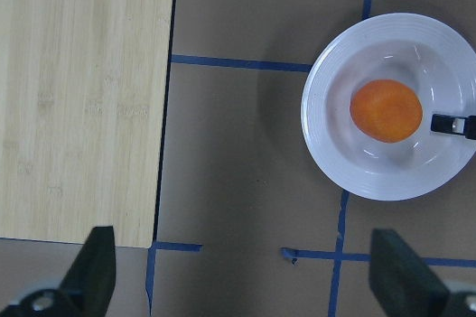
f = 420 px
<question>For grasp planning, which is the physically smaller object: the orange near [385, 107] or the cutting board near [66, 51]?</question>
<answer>the orange</answer>
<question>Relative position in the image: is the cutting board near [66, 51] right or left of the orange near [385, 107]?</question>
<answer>left</answer>
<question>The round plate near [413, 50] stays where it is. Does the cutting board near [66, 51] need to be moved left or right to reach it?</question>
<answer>right</answer>
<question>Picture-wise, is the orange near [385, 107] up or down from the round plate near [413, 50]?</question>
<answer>down</answer>
